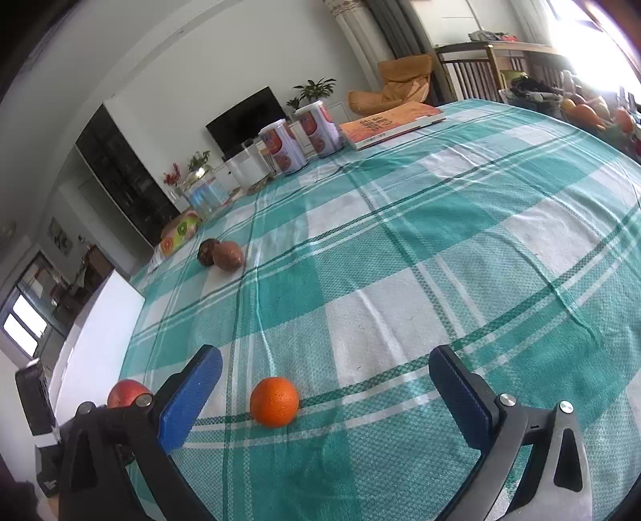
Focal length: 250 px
> Which is farther away in this picture, the spot at x=164, y=207 or the spot at x=315, y=438?
The spot at x=164, y=207 sits farther back.
> Measure how far the spot at x=315, y=438 and the spot at x=166, y=140 are from each other.
Just about 3332 millimeters.
> Could you figure out which of the spot at x=144, y=302 and the spot at x=148, y=126 is farther away?
That's the spot at x=148, y=126.
> depth from camera for the spot at x=166, y=140
It's roughly 2218 millimeters from the lens.
> What's farther from the viewpoint: the spot at x=470, y=332 or the spot at x=212, y=221?
The spot at x=212, y=221 lies farther out.
